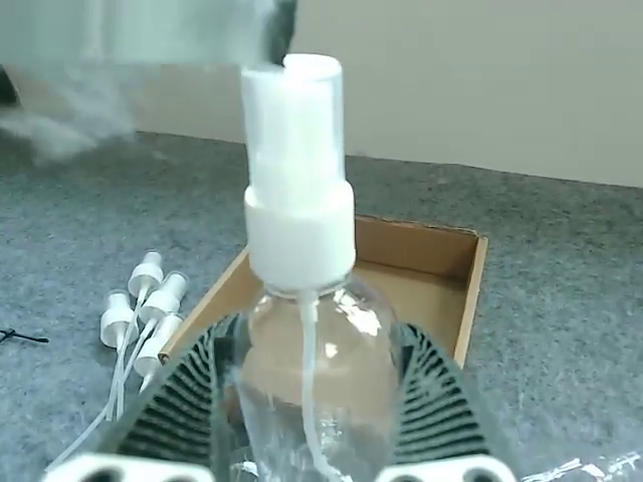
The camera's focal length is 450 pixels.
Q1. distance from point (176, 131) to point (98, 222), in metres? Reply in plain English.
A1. In the real scene, point (176, 131) and point (98, 222) are separated by 0.187 m, point to point.

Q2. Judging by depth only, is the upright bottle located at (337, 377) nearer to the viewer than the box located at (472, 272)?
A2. yes

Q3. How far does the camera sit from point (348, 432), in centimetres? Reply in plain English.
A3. From the lens, point (348, 432) is about 10.8 cm away.

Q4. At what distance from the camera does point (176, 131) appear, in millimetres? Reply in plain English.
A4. Point (176, 131) lies at roughly 564 mm from the camera.

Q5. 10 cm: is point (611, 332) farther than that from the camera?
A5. yes

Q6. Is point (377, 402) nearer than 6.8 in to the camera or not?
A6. yes

